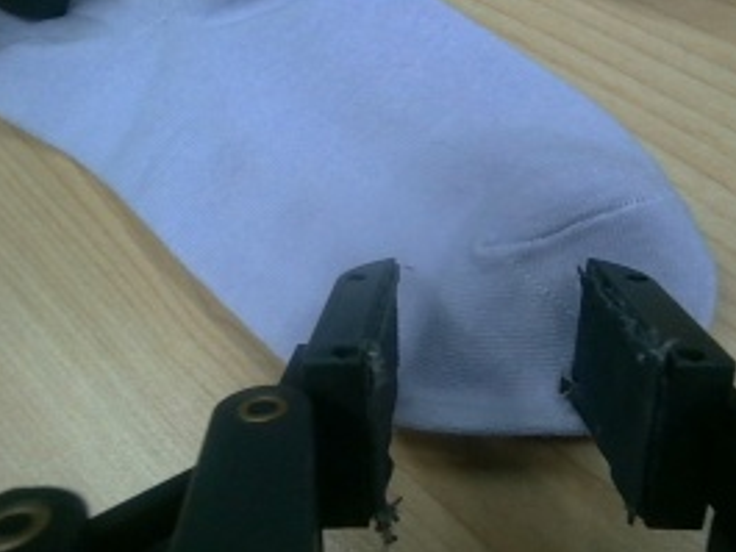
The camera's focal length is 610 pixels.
> Does the point at (598, 153) appear closer to the camera than the point at (129, 386) in this picture?
A. Yes B. No
A. Yes
> Tell me whether the point at (731, 325) is closer to the camera than the point at (56, 270).
A. Yes B. No
A. Yes
> Determine the additional camera distance of the point at (259, 65) over the point at (512, 406).
A. 2.8 cm B. 5.5 cm
B. 5.5 cm
> what is distance of the point at (156, 312) to the camera
A. 12.9 cm B. 20.3 cm
A. 12.9 cm
